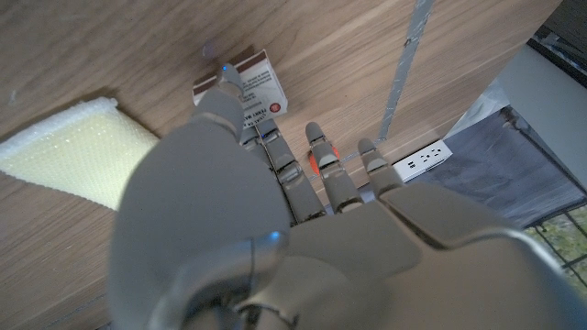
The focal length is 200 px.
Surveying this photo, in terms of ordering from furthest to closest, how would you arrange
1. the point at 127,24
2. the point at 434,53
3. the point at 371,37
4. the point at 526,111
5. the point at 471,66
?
the point at 526,111
the point at 471,66
the point at 434,53
the point at 371,37
the point at 127,24

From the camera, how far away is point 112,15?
96 millimetres

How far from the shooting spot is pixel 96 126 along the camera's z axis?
0.389 ft

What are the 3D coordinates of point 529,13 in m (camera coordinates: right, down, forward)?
(0.279, -0.167, 0.237)

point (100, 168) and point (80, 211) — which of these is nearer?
point (100, 168)

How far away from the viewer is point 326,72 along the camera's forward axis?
7.14 inches

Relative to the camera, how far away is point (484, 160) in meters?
0.531

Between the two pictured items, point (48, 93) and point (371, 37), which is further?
point (371, 37)

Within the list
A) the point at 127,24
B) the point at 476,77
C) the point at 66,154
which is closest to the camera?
the point at 127,24

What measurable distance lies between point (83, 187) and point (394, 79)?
0.300 metres

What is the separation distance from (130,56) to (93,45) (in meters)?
0.015

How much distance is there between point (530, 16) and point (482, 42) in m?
0.058

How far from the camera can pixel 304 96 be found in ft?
0.640

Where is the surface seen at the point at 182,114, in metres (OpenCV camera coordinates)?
(-0.081, -0.039, 0.155)

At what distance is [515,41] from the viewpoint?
0.278m

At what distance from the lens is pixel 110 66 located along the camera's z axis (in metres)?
0.112

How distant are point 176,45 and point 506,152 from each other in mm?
721

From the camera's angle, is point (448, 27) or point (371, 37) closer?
point (371, 37)

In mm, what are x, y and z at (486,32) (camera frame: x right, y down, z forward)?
(225, -144, 233)

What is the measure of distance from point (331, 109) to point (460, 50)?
0.169m

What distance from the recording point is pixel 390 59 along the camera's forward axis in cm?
20.1

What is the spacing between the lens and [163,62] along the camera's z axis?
4.80 inches

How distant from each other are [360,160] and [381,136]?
0.076m
